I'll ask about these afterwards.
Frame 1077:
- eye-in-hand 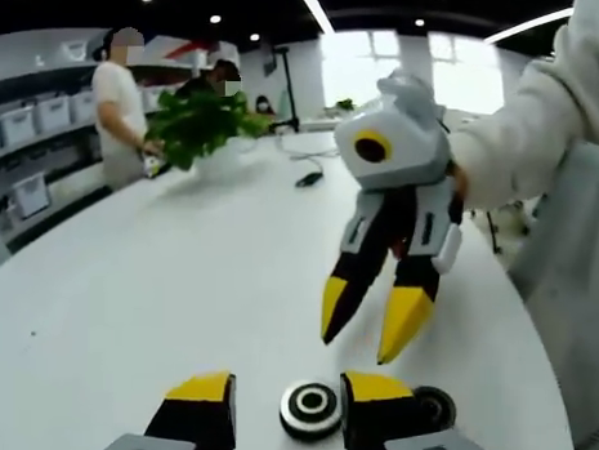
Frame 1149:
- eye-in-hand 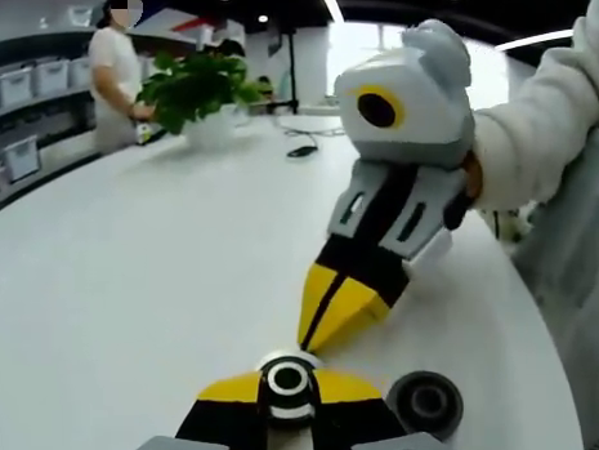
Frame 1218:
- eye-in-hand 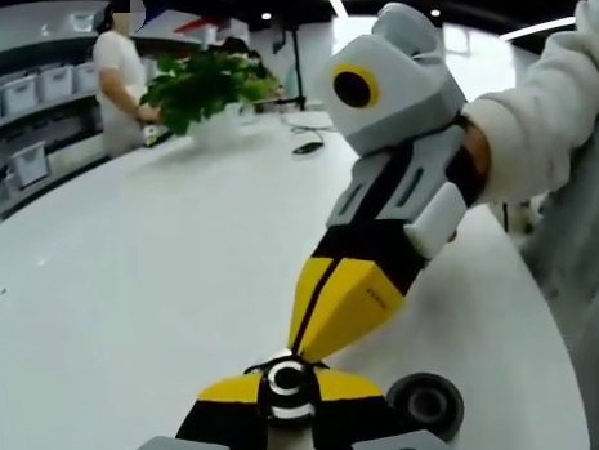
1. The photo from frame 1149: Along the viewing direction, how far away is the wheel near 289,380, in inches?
The depth is 4.7 in.
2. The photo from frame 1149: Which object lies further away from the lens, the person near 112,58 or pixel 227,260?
That's the person near 112,58.
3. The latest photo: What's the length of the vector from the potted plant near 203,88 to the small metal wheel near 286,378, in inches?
Around 26.8 in.
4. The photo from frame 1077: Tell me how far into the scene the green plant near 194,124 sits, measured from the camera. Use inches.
That's 25.3 in.
